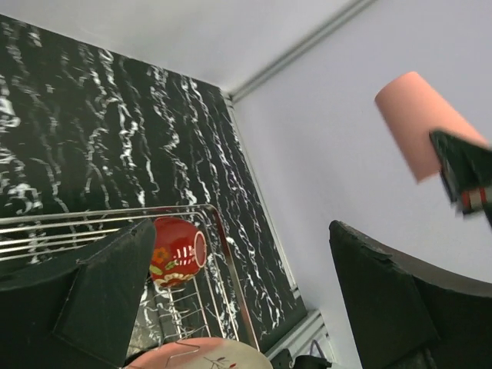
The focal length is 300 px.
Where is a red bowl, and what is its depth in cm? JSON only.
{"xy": [180, 247], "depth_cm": 45.4}
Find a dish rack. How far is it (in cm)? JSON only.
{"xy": [198, 307], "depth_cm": 57.7}
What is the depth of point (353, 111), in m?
0.804
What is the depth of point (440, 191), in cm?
70.3
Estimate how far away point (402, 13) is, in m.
0.723
